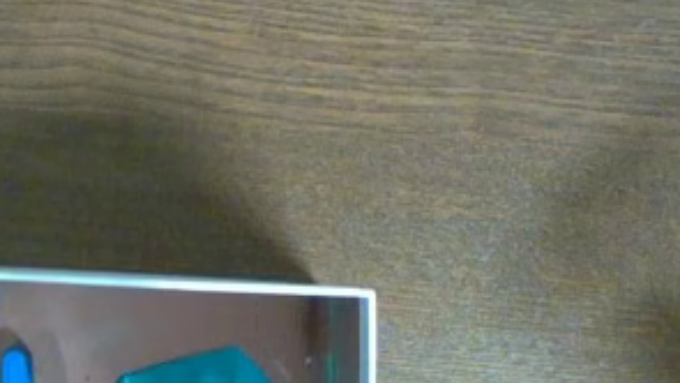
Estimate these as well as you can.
Prompt: Distance from the spot at column 217, row 344 to the spot at column 127, row 54?
(A) 198 mm
(B) 115 mm
Response: B

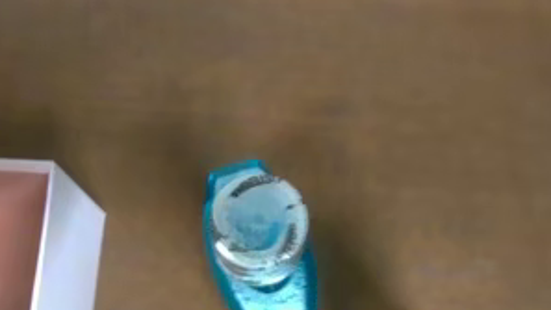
Prompt: Distance from the spot at column 255, row 142 to the spot at column 264, row 245?
(A) 206 mm
(B) 299 mm
Response: A

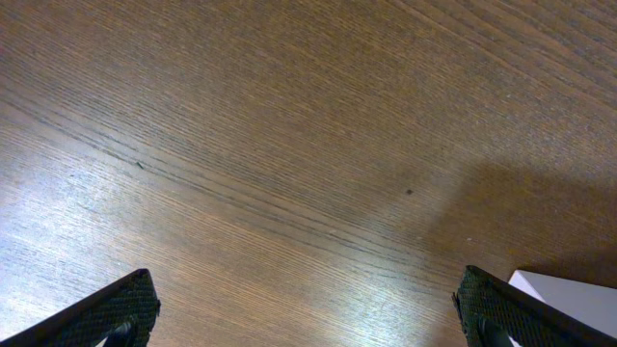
Prompt: Distance from the spot at column 368, row 321 to the spot at column 180, row 243?
(A) 167 mm
(B) 91 mm
Response: A

